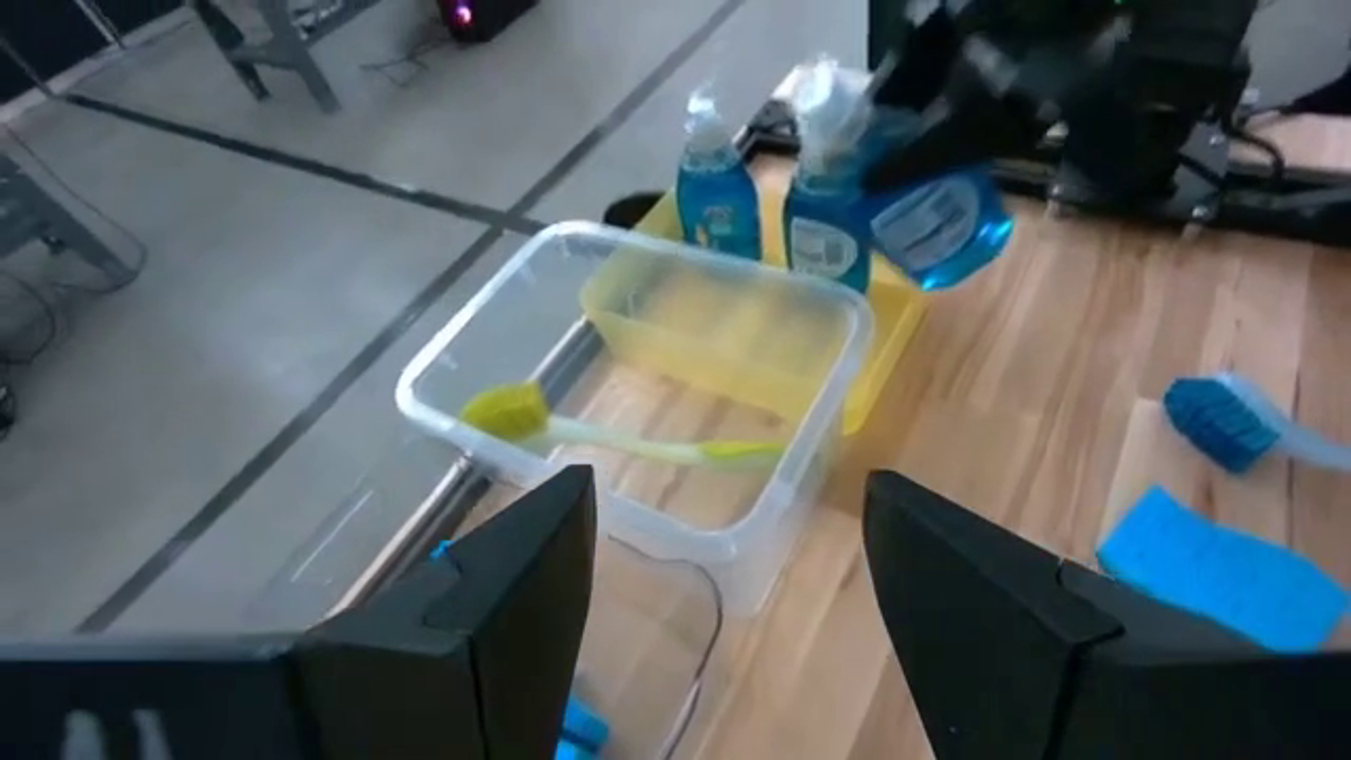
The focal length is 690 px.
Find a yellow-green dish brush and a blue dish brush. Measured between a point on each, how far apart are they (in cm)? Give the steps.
Yellow-green dish brush: at (509, 412), depth ≈ 44.6 cm
Blue dish brush: at (1235, 425), depth ≈ 43.2 cm
Difference in the image plane ≈ 46.6 cm
Depth difference = 44.6 - 43.2 = 1.4 cm
Straight-line distance = sqrt(difference in the image plane^2 + depth difference^2) = sqrt(46.6^2 + 1.4^2) = 46.6 cm
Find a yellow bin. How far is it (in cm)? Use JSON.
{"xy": [644, 347], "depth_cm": 56.2}
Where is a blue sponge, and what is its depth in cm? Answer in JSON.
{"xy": [1235, 579], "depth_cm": 38.5}
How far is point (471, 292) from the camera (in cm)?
210.7
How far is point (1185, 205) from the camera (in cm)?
56.4
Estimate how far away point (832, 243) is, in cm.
54.8
